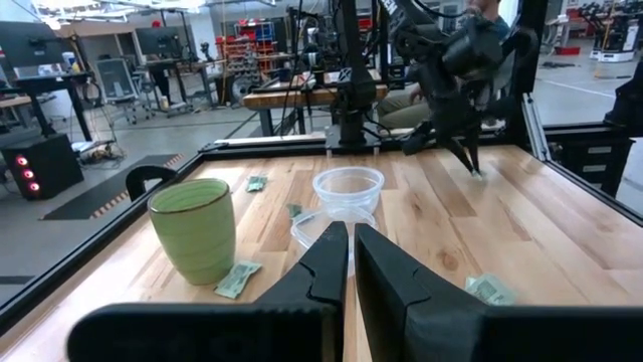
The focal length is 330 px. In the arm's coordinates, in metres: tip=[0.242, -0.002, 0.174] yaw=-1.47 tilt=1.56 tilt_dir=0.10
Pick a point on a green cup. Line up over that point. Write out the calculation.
Green cup: pixel (177, 221)
Where the gripper would land: below the picture
Error right in the picture ≈ -0.174 m
Error up in the picture ≈ 0.211 m
Picture right, in the arm's axes = (cos(yaw), sin(yaw)) = (cos(-1.47), sin(-1.47)) = (0.101, -0.995)
Picture up, in the arm's axes = (-sin(yaw), cos(yaw)) = (0.995, 0.101)
Move = error right × picture right + error up × picture up = -0.174 × (0.101, -0.995) + 0.211 × (0.995, 0.101) = (0.192, 0.194) m
Target = tip + move = (0.242, -0.002) + (0.192, 0.194) = (0.434, 0.192) m
Distance to move = √(0.192² + 0.194²) = 0.273 m
Lined up before moving (within 0.02 m)? 0.273 ≥ 0.02, so no
